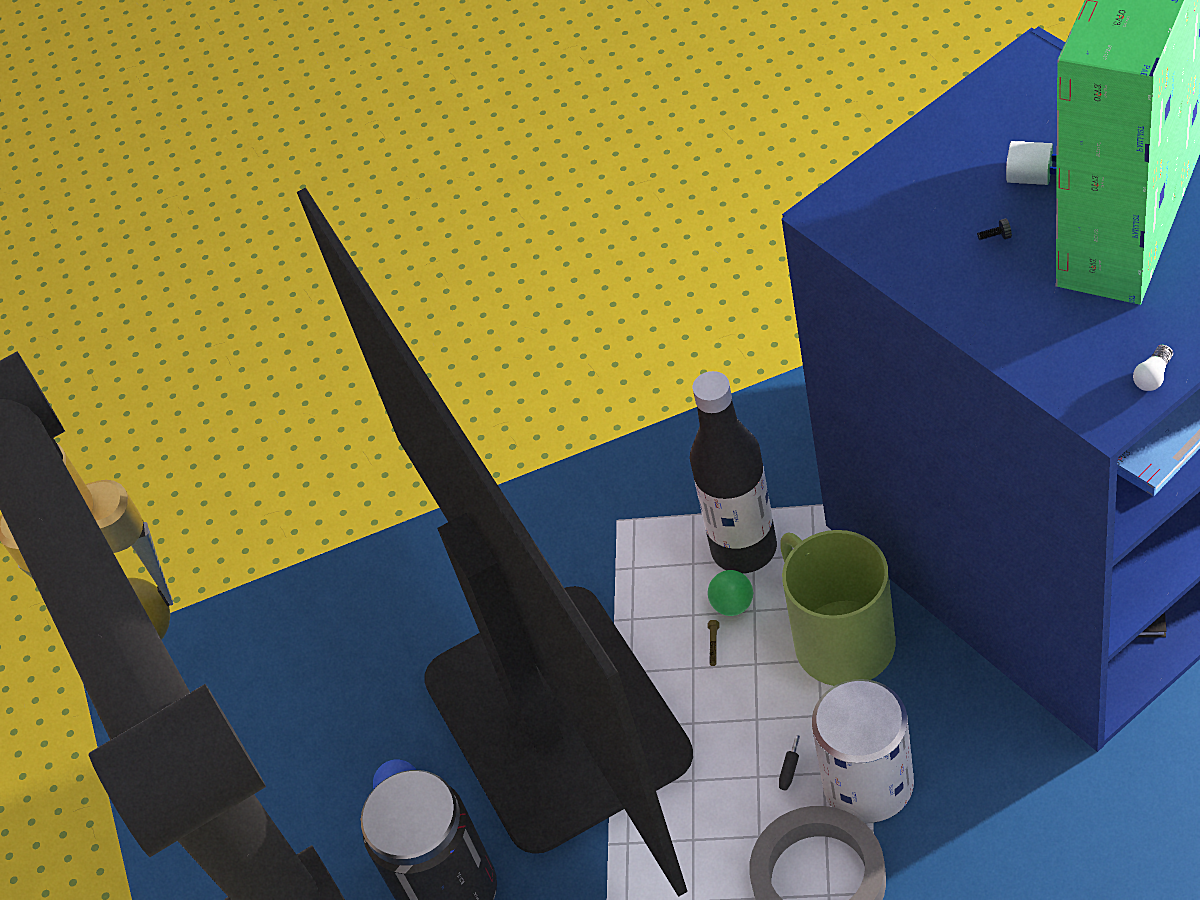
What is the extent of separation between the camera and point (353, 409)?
10.554ft

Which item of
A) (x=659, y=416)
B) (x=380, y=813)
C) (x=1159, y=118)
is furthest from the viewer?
(x=659, y=416)

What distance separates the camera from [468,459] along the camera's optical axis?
1.401m

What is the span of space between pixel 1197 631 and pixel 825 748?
1.153 ft

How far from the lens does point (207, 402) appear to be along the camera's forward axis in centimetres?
327.7

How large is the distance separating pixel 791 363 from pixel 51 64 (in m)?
1.610

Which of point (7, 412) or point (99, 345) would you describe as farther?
point (99, 345)

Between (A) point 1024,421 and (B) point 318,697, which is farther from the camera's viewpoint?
(B) point 318,697

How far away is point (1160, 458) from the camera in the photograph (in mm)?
1495

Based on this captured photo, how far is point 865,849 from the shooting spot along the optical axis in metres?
1.629

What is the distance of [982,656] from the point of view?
1743 mm

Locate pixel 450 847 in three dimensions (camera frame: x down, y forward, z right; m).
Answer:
(0.304, 1.580, -0.114)

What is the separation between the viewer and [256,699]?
1.841m

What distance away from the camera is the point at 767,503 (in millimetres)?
1785

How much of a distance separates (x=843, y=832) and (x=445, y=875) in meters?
0.319

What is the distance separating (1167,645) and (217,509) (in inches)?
70.02

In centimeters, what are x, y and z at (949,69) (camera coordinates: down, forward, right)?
(-63.4, 344.2, 58.2)
